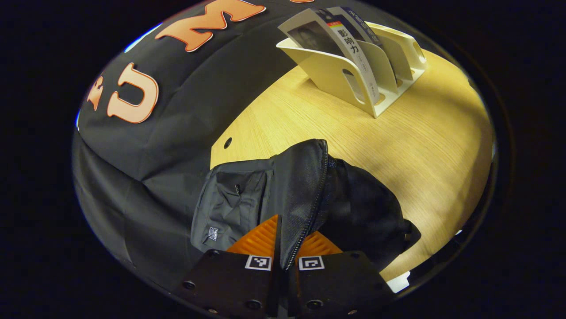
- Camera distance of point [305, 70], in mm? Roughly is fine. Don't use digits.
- two hundred sixty-one millimetres
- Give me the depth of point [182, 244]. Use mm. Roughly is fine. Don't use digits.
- four hundred sixty millimetres
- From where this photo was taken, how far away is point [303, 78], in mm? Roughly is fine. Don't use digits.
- four hundred ten millimetres
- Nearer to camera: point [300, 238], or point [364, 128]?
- point [300, 238]
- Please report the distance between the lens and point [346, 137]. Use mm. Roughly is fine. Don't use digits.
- two hundred twenty-six millimetres
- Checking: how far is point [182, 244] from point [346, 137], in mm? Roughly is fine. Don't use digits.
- eight hundred forty-two millimetres
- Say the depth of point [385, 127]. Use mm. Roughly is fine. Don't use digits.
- one hundred eighty-five millimetres
